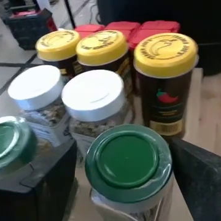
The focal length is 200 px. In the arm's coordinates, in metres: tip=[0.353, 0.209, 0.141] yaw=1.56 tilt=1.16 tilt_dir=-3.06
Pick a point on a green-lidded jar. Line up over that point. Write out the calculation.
Green-lidded jar: at (127, 162)
Spot straight below the gripper: (124, 146)
Offset right in the image ≈ 0.002 m
Offset up in the image ≈ -0.015 m
Image right, in the arm's axes = (cos(yaw), sin(yaw)) = (cos(1.56), sin(1.56)) = (0.011, 1.000)
Image up, in the arm's axes = (-sin(yaw), cos(yaw)) = (-1.000, 0.011)
Move = offset right · image right + offset up · image up = 0.002 · (0.011, 1.000) + (-0.015) · (-1.000, 0.011) = (0.015, 0.002) m
New position = tip + move = (0.353, 0.209) + (0.015, 0.002) = (0.368, 0.211) m
Distance to move = √(0.015² + 0.002²) = 0.015 m
Lined up before the move (within 0.02 m)? 0.015 < 0.02, so yes
